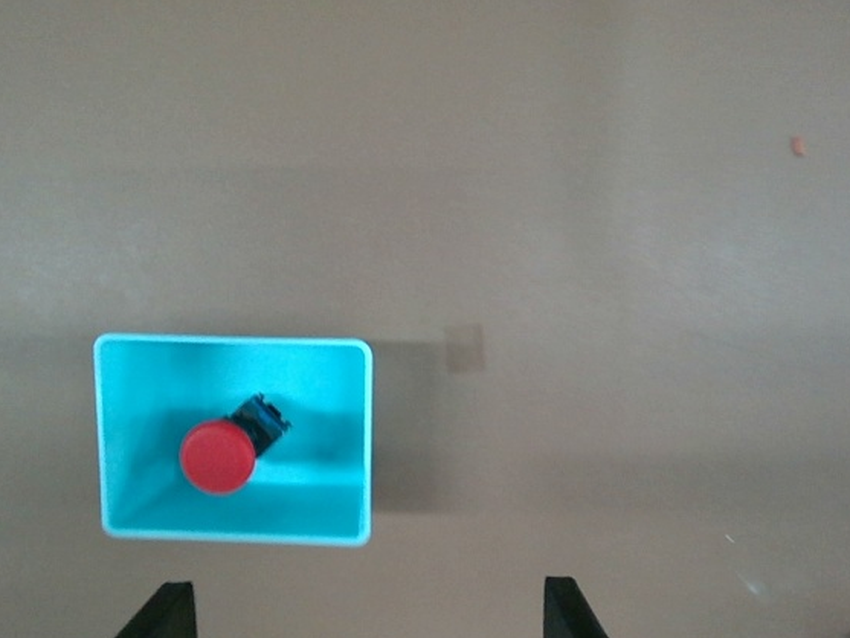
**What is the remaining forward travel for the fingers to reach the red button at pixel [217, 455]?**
0.13 m

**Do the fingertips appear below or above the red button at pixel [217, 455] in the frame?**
below

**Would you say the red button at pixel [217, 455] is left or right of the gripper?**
left

